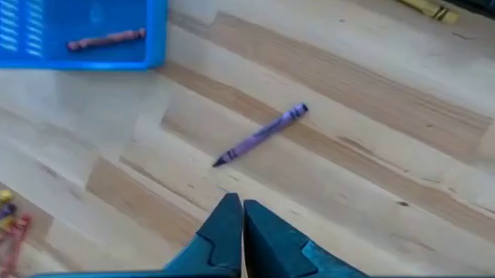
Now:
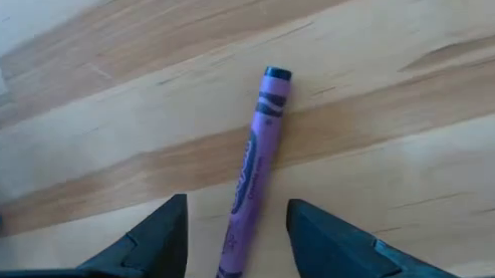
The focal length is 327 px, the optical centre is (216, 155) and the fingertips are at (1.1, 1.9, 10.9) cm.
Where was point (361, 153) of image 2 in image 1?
[307, 151]
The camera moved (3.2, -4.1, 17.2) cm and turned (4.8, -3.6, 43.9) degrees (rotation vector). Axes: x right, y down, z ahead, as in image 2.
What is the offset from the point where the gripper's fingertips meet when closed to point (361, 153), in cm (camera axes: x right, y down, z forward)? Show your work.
Match in image 1: (307, 151)
Lens distortion: too large to triangulate
Estimated depth ≈ 9.3 cm
Right of the camera = (x − centre x) × depth / focal length = (361 − 216) × 9.3 / 327 = 4.1 cm
Down from the camera = (y − centre y) × depth / focal length = (153 − 155) × 9.3 / 327 = -0.1 cm
Offset = (right, down, depth) − fingertips = (4.1, -0.1, 9.3) − (1.1, 1.9, 10.9) = (3.0, -2.0, -1.6) cm
Between the fingers? no
